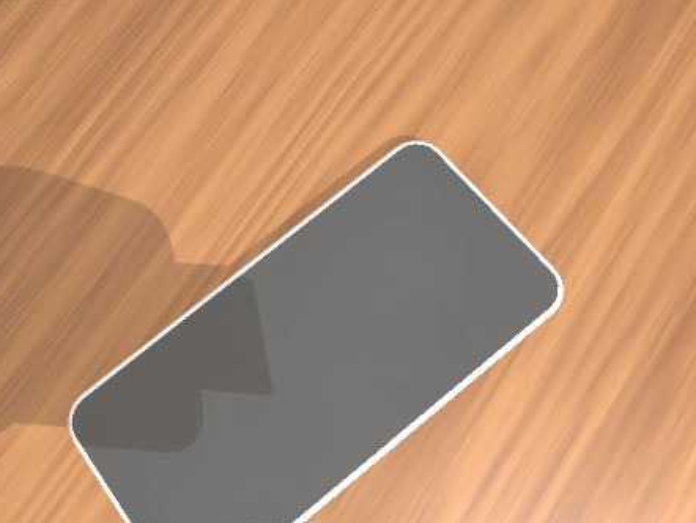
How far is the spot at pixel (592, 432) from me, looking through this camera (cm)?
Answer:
18.5
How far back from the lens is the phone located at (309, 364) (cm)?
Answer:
18.2
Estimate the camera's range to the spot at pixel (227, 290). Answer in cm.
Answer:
18.8
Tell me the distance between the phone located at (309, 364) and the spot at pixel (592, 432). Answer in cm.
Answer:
9.2
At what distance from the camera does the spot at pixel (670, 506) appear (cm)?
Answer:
18.0
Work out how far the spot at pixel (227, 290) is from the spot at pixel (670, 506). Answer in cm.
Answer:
15.4
